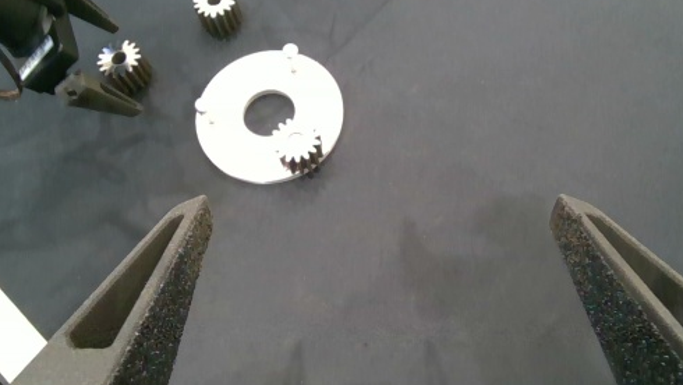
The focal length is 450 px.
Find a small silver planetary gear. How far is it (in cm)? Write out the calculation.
Location: (216, 7)
Edges: (201, 19), (236, 3)
Size in pixels = sqrt((236 - 201)^2 + (19 - 3)^2) = 38 px
Real size ≈ 3.9 cm
Distance from the camera = focal length * real size / size in pixels = 450 * 3.9 / 38 = 46.2 cm
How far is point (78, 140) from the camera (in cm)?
43.9
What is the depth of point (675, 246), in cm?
36.4
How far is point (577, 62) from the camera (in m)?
0.42
